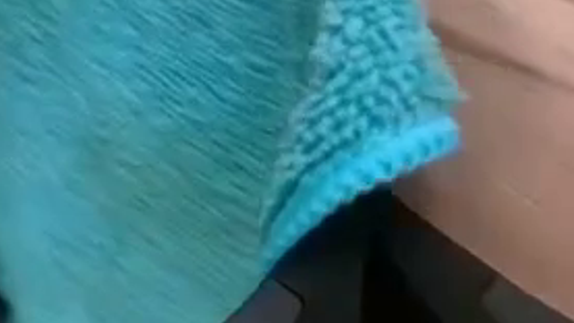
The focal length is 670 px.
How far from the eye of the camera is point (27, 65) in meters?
0.15

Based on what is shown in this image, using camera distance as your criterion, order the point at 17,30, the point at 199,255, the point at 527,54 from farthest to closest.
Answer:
the point at 17,30 → the point at 199,255 → the point at 527,54

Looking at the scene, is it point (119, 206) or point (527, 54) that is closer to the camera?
point (527, 54)

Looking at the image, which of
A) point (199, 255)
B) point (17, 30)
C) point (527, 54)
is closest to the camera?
point (527, 54)

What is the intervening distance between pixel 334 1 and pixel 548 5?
1.23 inches

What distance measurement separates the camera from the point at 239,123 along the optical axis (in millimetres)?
120

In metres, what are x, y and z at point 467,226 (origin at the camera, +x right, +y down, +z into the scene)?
(0.025, 0.009, 0.095)

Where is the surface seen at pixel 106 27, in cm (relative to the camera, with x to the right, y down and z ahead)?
(-3.7, -2.7, 13.6)

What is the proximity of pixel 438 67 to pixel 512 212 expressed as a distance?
0.074 ft

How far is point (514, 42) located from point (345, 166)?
1.13 inches

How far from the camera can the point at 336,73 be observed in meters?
0.10

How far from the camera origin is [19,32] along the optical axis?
150 millimetres

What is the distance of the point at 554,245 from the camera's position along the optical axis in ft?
0.29

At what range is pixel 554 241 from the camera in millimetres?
88

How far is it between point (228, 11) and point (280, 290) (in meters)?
0.06

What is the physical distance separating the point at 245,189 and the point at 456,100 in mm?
43

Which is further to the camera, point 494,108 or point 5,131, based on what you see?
point 5,131

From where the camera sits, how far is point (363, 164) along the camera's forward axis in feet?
0.30

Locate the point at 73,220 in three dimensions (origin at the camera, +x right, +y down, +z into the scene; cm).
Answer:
(-4.6, 1.3, 14.9)

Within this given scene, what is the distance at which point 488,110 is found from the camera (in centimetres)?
9.1

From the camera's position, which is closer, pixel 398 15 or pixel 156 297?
pixel 398 15

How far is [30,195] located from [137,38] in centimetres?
4.9

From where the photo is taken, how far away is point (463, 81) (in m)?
0.09
